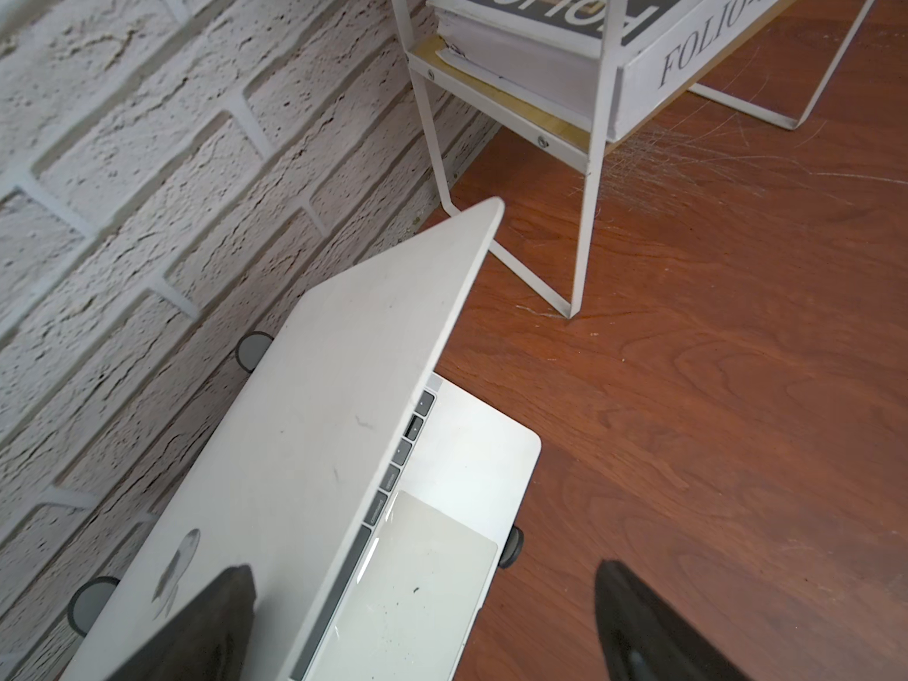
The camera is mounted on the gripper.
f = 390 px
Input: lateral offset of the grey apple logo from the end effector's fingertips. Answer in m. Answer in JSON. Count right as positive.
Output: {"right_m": -0.113}
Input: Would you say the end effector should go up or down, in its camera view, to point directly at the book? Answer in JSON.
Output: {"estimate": "up"}
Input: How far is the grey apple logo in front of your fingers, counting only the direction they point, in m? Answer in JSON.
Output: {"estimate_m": 0.055}
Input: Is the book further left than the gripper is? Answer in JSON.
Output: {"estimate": false}
